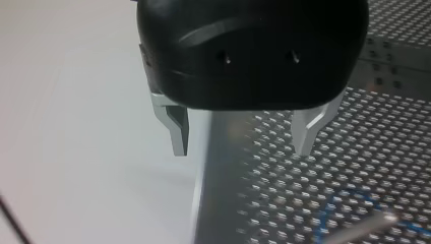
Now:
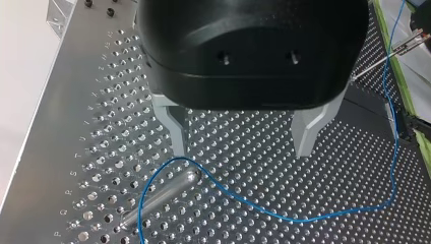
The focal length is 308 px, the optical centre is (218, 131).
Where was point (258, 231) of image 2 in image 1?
out of view
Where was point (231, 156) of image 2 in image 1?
[391, 178]
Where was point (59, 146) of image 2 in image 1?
[228, 189]
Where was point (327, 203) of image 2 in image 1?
out of view
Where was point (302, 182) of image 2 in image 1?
out of view
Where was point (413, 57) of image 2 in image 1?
out of view
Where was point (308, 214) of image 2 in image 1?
out of view
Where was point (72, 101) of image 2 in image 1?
[230, 145]
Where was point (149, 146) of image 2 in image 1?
[305, 179]
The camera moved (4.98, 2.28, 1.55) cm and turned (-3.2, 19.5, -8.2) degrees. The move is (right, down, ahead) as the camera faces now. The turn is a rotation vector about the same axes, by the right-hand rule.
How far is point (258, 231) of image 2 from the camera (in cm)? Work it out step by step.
In image 1: out of view, so can't triangulate
Depth ≈ 41.1 cm
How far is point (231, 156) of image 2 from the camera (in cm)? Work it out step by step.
In image 1: (391, 178)
Lens distortion: small
With the camera's turn undone = (391, 178) rotated by (3.2, -19.5, 8.2) degrees = (265, 170)
Disparity in x = 265 - 231 = 34 px
Pixels from centre = 265 - 218 = 47 px
Depth = (focal length · move right - pixels from centre · move ahead) / disparity = (308 · 4.98 - 47 · 1.55) / 34 = (1533.84 - 72.85) / 34 = 1460.99 / 34 = 43.0 cm
